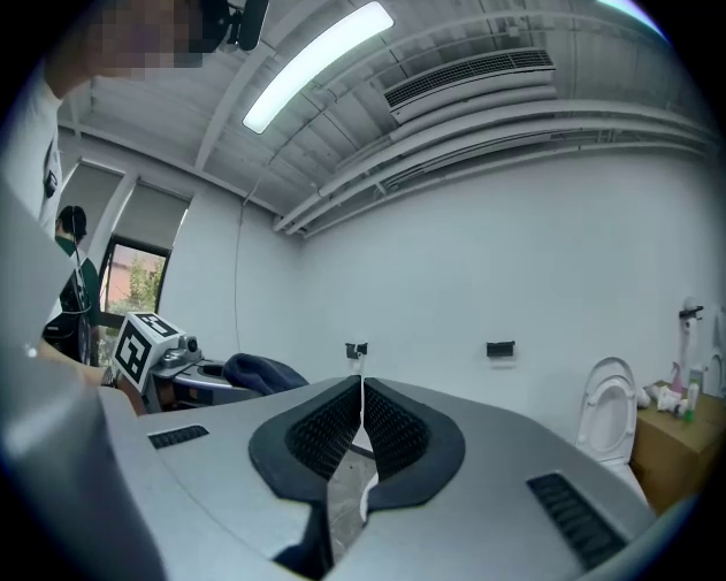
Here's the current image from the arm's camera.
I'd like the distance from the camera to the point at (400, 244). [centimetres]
152.5 cm.
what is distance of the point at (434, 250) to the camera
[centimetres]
Its depth is about 133.7 cm.
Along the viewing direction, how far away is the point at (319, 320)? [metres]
It's 1.906 m away.
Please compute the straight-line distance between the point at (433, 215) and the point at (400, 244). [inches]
Looks like 15.1 in.
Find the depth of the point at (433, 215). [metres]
The point at (433, 215) sits about 1.400 m away.
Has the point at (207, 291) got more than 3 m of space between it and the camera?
No
